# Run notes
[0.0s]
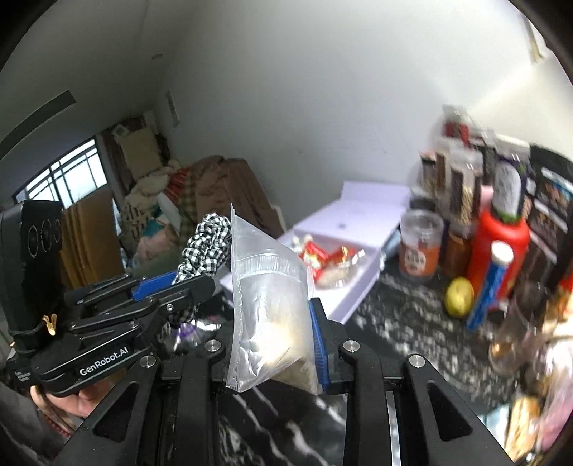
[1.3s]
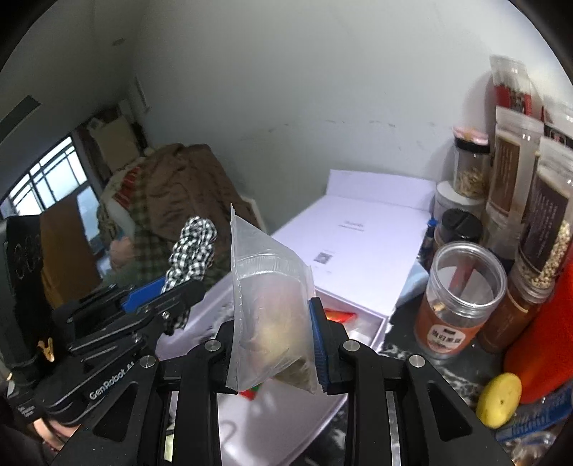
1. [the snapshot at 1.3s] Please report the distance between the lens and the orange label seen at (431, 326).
The orange label seen at (431, 326) lies at roughly 174 millimeters from the camera.
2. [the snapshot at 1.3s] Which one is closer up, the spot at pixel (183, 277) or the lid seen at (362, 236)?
From the camera's viewpoint, the closer of the spot at pixel (183, 277) and the lid seen at (362, 236) is the spot at pixel (183, 277).
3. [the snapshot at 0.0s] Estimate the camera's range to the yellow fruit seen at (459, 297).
The image puts the yellow fruit seen at (459, 297) at a depth of 246 millimeters.
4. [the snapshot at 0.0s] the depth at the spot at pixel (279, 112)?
The range from the camera to the spot at pixel (279, 112) is 736 millimeters.
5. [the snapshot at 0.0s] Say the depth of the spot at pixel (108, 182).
Seen from the camera, the spot at pixel (108, 182) lies at a depth of 2582 millimeters.
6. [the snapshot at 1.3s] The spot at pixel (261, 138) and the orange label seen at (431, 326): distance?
Taking depth into account, the spot at pixel (261, 138) and the orange label seen at (431, 326) are 612 millimeters apart.
